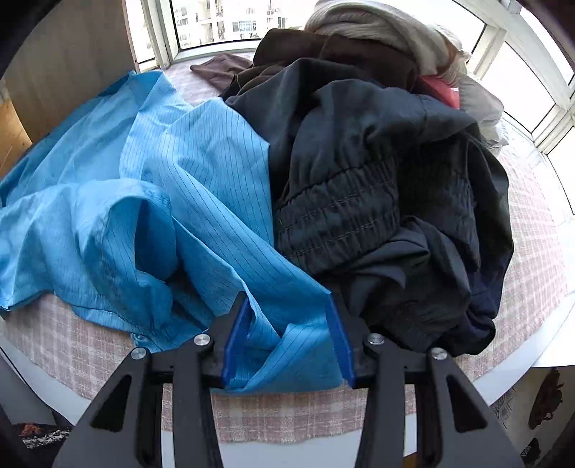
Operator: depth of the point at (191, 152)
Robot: 0.155 m
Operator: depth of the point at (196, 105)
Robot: 0.310 m
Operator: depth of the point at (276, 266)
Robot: 0.127 m
